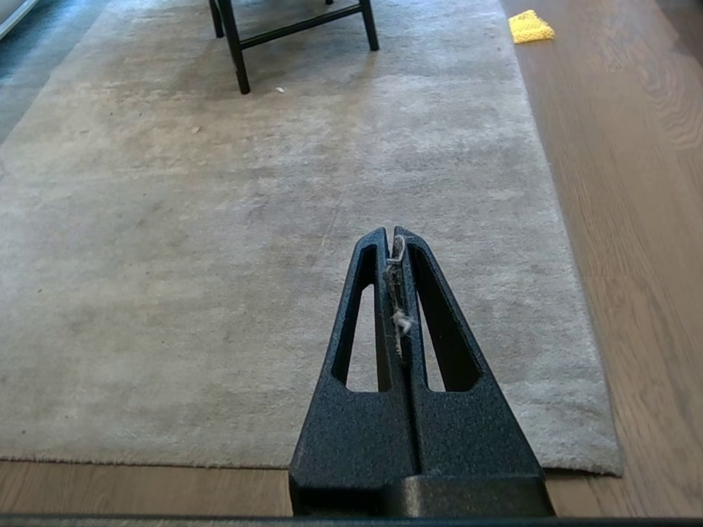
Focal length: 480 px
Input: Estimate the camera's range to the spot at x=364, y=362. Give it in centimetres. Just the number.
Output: 75.3
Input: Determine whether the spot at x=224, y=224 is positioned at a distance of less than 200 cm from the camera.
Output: yes
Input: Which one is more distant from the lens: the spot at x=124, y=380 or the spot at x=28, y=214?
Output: spot at x=28, y=214
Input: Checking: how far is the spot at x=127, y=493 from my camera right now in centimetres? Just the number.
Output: 72.3
